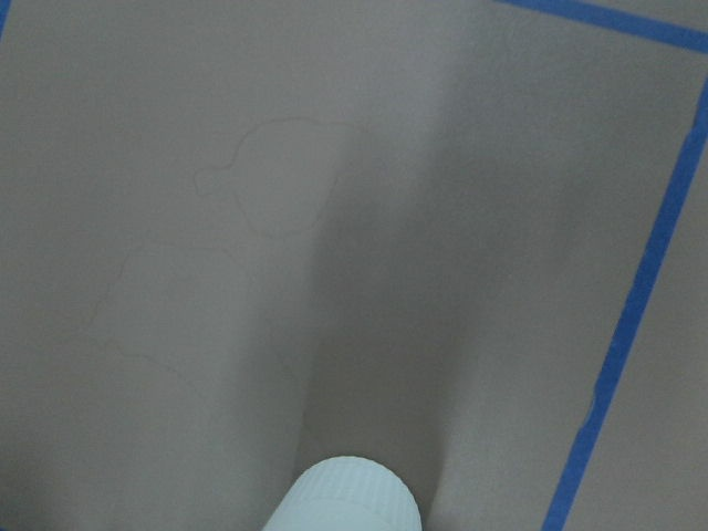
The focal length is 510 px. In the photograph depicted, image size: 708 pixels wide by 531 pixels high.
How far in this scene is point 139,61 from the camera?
11.66 inches

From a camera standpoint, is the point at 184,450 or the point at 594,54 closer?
the point at 594,54

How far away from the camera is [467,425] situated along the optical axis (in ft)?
0.900

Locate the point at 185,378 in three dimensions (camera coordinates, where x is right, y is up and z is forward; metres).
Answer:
(-0.099, -0.067, 0.297)

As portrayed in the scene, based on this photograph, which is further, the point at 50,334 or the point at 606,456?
the point at 50,334

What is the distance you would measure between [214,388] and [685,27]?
1.027ft

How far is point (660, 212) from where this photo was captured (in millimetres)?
257

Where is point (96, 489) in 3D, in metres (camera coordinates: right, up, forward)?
(-0.156, -0.136, 0.307)

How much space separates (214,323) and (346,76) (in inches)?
6.18

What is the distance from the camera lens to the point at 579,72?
0.261m

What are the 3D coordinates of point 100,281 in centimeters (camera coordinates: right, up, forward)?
(-15.1, -1.0, 30.3)

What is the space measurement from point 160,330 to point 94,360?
0.153ft

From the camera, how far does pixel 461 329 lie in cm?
27.4

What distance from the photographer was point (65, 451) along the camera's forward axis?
309mm

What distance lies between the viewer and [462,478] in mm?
276

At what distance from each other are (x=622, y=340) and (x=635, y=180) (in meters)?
0.081

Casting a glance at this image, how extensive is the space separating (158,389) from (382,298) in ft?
0.467

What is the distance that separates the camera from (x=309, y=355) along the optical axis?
11.27 inches

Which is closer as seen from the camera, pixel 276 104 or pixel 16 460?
pixel 276 104

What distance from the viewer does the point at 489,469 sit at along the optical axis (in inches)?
10.75

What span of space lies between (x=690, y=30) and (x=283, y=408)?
289 millimetres
